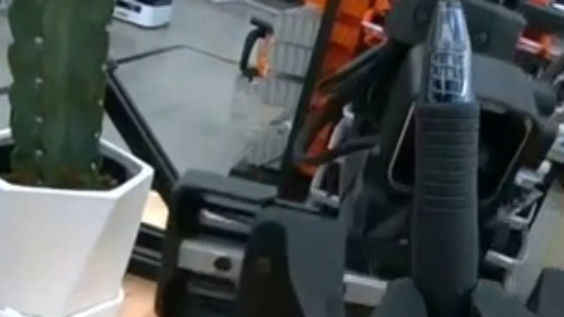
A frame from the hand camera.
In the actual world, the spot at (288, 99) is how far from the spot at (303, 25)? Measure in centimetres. Around 35.2 centimetres, point to point.
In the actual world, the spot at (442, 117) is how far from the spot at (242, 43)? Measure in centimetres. Around 512.2 centimetres, point to point.
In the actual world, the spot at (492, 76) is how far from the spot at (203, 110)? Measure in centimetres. Around 358.0 centimetres, point to point.
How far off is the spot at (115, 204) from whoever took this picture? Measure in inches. 19.1 inches or so.
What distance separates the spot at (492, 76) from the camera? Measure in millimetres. I'd say 205 millimetres.
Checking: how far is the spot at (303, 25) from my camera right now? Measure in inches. Maybe 106.2 inches.
